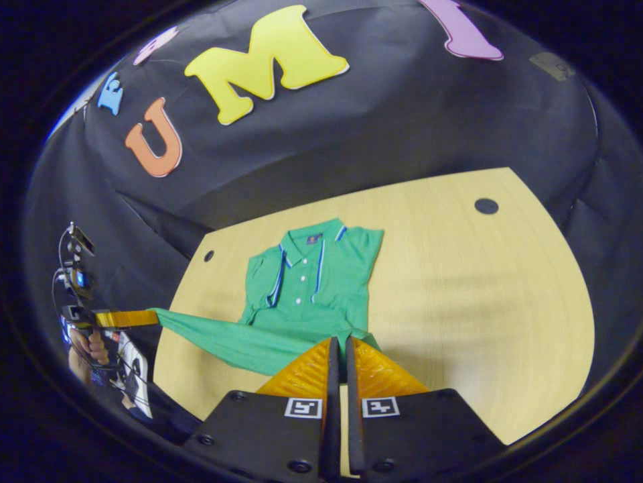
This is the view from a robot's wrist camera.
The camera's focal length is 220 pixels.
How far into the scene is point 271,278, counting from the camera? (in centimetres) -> Around 48.5 cm.
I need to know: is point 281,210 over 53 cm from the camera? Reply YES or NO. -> YES
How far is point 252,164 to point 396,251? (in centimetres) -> I get 44.9 cm.
